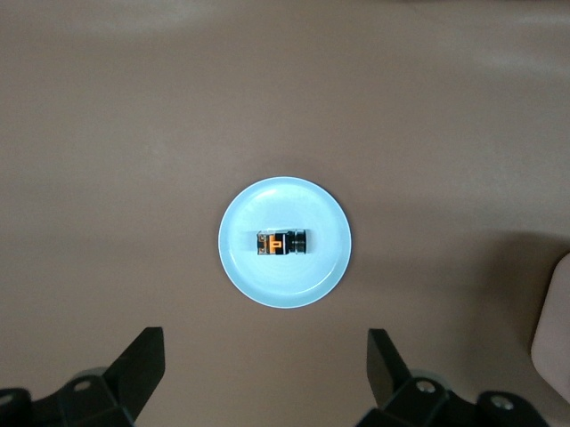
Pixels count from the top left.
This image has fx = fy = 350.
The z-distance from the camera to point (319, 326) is fifty-one centimetres.
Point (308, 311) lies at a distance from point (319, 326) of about three centimetres.
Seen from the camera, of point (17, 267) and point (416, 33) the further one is point (17, 267).
